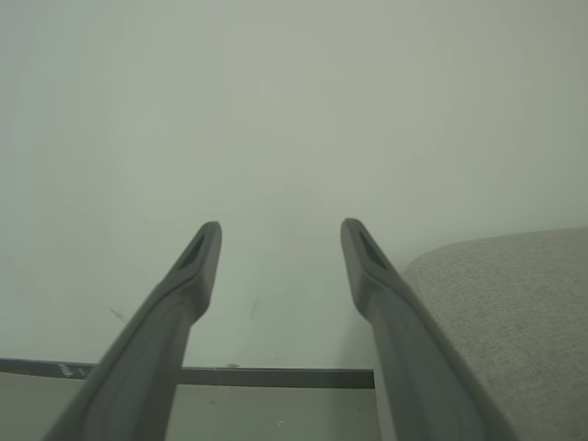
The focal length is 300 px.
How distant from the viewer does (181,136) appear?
0.350 m

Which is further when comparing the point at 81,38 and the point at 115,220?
the point at 115,220

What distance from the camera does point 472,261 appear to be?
29.7cm

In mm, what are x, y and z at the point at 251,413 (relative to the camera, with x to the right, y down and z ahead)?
(-73, 334, 514)

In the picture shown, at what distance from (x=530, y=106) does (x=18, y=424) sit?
0.935m

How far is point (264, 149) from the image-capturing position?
0.351 meters

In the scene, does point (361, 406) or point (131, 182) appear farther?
point (361, 406)

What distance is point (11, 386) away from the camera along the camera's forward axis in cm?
58.1

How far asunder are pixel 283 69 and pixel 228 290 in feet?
1.036

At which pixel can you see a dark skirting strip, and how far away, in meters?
(241,374), 0.550 meters

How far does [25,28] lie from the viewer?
0.300m

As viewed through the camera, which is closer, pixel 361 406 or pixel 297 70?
pixel 297 70

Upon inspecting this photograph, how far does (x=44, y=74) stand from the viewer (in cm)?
32.3

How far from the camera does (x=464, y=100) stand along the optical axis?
31.6cm

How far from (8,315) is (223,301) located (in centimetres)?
46.2

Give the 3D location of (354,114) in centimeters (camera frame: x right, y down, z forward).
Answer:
(6.5, -11.4, 32.9)

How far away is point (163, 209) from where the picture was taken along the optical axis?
398 millimetres

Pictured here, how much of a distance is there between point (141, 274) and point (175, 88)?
0.288 meters
